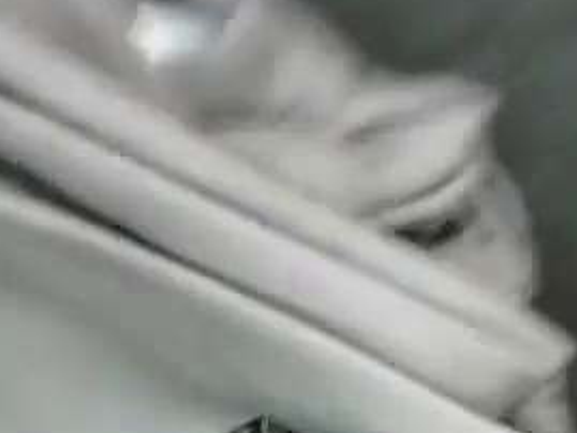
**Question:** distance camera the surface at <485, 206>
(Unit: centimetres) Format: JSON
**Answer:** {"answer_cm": 12.6}

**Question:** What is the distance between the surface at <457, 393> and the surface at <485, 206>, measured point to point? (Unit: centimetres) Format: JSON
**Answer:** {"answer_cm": 2.5}

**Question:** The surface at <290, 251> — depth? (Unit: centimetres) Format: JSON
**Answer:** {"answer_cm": 12.0}

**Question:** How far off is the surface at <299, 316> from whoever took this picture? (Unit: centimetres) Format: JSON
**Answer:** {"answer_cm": 12.2}

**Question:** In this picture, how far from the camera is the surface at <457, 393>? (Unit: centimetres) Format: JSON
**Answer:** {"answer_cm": 12.5}

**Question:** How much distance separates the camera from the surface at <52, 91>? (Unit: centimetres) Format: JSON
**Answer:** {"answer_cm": 12.0}

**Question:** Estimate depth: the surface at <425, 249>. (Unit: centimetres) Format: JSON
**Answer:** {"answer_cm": 12.3}

